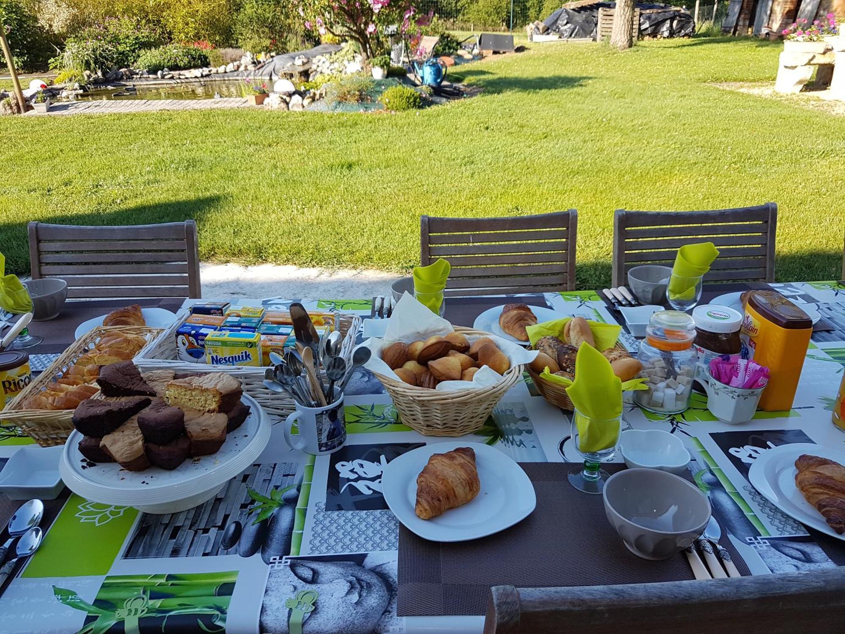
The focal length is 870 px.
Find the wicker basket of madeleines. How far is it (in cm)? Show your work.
Location: (441, 368)
Opposite edges: (385, 389), (520, 368)
Size in the image = sqrt((520 - 385)^2 + (389 - 368)^2) = 137 px
Real size: about 22.1 cm
Distance from the camera = focal length * real size / size in the image = 870 * 22.1 / 137 = 140.3 cm
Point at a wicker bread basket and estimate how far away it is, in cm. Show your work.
Location: (447, 402)
Opposite edges: (398, 411), (514, 383)
Size in the image = sqrt((514 - 398)^2 + (411 - 383)^2) = 119 px
Real size: about 18.9 cm
Distance from the camera = focal length * real size / size in the image = 870 * 18.9 / 119 = 138.2 cm
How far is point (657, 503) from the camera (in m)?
1.21
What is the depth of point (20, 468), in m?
1.30
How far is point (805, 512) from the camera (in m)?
1.21
